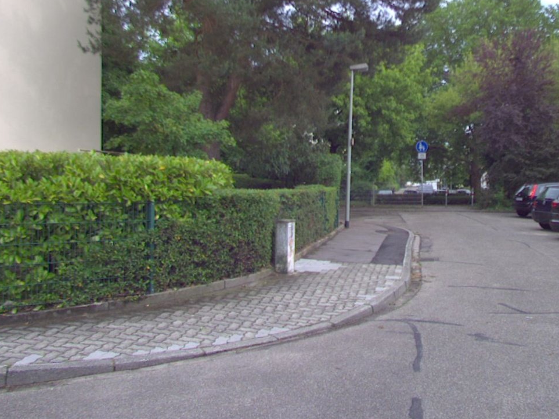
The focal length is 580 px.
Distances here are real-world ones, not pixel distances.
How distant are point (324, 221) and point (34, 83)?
898 cm

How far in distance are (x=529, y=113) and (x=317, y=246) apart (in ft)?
63.2

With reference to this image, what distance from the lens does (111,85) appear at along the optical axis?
34.2 meters

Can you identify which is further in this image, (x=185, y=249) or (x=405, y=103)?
(x=405, y=103)

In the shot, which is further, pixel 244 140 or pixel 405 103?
pixel 405 103

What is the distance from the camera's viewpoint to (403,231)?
1714 cm

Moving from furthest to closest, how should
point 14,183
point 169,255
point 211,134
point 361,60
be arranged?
1. point 361,60
2. point 211,134
3. point 169,255
4. point 14,183

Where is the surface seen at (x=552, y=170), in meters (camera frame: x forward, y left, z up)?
(26.08, -12.93, 1.78)

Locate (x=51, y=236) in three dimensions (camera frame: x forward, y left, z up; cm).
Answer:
(696, 256, -28)

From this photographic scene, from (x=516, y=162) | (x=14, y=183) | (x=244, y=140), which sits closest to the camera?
(x=14, y=183)

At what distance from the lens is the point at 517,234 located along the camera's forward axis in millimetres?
16420

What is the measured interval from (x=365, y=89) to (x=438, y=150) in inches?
959

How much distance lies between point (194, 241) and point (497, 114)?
22323mm

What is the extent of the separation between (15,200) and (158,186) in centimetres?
144

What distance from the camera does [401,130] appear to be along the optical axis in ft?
86.4

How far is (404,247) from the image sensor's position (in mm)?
12937

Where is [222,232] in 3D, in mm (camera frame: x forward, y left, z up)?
(7262, 677, -264)

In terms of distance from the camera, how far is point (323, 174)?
610 inches

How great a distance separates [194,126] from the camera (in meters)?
11.9

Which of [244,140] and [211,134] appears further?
[244,140]

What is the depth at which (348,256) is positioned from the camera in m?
10.8

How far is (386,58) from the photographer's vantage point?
18.0m

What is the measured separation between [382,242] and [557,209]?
16.0 feet
